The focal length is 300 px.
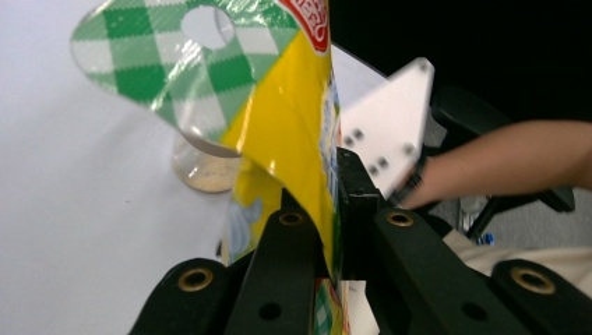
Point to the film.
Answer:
(292, 117)

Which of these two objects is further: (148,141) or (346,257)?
(148,141)

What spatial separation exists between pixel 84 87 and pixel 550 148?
1.663ft

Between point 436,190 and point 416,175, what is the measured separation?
13.6cm

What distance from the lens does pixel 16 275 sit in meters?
0.223

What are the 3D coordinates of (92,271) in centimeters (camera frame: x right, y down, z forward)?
(-16.3, 8.3, 24.2)

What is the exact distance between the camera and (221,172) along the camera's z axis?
0.320 meters

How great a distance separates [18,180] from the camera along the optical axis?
251 mm

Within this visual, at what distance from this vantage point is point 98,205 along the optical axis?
0.869ft

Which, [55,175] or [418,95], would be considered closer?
[418,95]

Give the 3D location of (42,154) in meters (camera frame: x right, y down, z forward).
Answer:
(-0.225, -0.012, 0.267)

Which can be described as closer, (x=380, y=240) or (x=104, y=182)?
(x=380, y=240)

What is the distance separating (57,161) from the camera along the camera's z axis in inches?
10.60

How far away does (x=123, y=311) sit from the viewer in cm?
23.7

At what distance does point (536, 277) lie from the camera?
2.28 inches

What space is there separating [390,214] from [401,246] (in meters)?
0.014

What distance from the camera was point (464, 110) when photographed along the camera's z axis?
1.387ft

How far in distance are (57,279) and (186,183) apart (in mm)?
125
